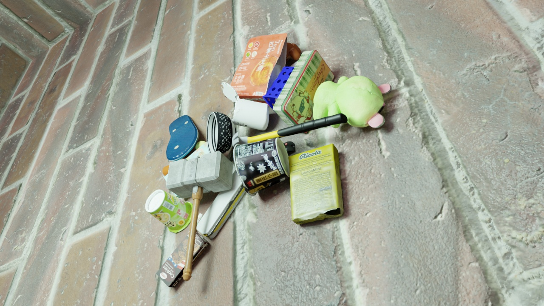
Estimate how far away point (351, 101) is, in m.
0.91
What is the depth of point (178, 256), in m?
0.98
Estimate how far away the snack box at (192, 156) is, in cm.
114.8
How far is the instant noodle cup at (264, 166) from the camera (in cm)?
97.3
